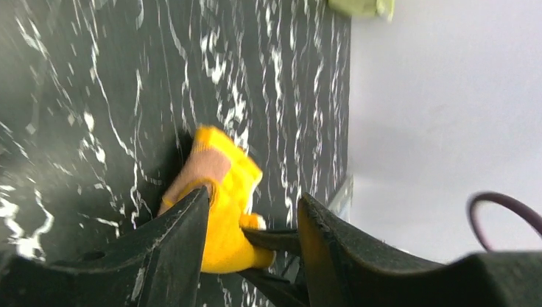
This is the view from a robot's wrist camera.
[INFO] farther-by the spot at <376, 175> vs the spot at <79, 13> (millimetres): 683
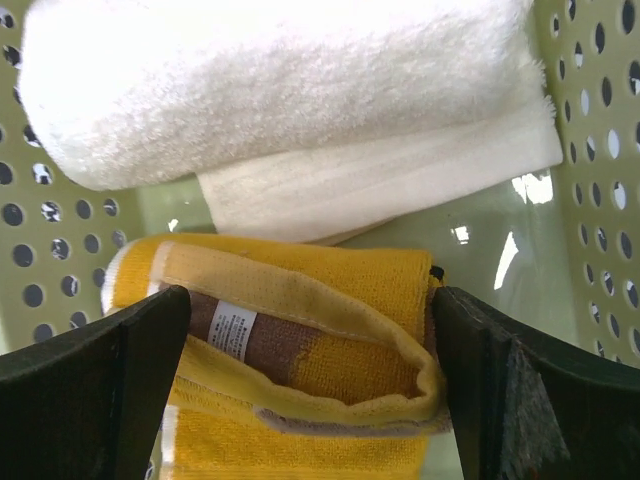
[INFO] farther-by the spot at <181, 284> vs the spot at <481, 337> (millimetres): 42
